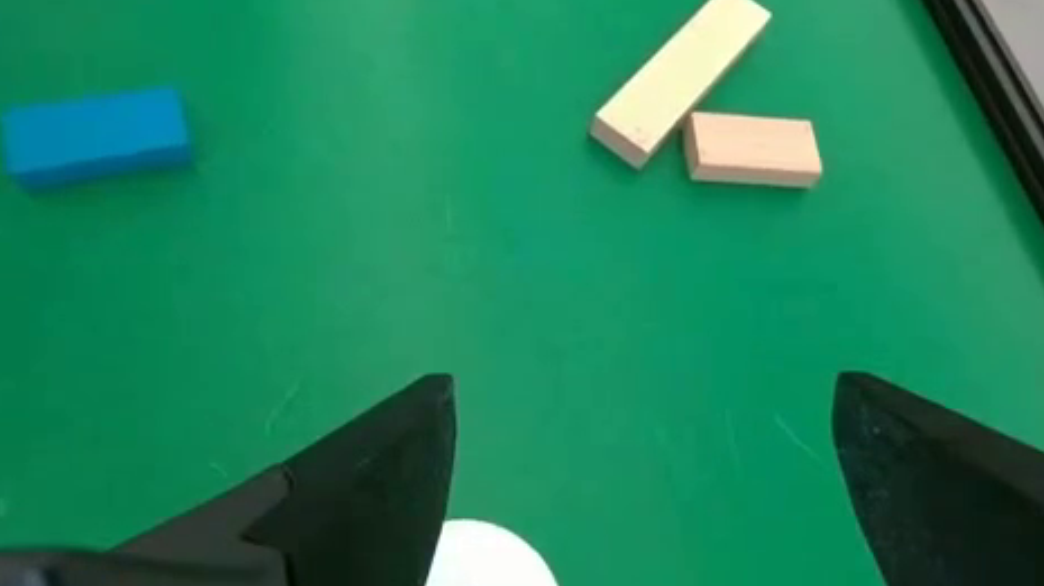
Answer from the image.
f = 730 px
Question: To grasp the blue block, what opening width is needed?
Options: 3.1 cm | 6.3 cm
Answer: 3.1 cm

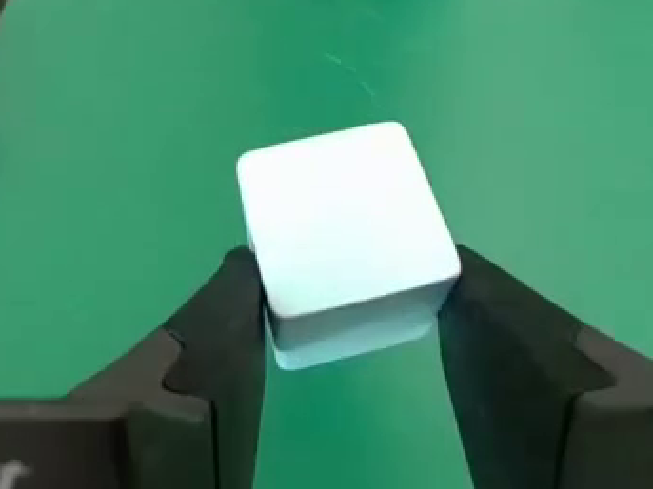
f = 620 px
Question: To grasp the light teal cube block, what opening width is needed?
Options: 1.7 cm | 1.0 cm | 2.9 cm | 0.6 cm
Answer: 2.9 cm

